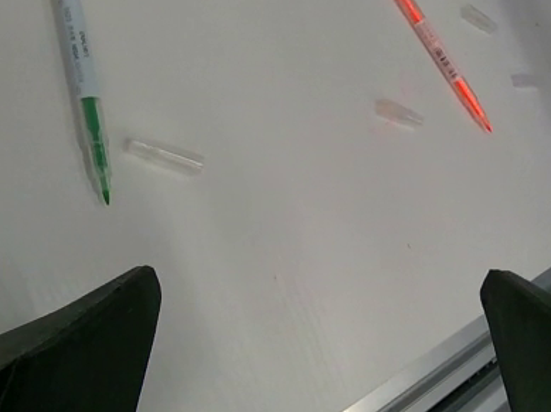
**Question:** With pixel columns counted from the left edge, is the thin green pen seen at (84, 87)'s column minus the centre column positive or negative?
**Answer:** negative

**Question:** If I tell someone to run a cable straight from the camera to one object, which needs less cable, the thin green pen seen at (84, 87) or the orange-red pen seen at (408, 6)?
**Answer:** the thin green pen

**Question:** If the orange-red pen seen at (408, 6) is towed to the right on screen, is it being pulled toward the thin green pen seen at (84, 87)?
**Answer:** no

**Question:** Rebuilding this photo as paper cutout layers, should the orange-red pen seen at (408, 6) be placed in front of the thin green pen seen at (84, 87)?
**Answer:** no

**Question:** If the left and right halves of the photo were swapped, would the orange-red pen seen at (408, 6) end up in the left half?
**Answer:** yes

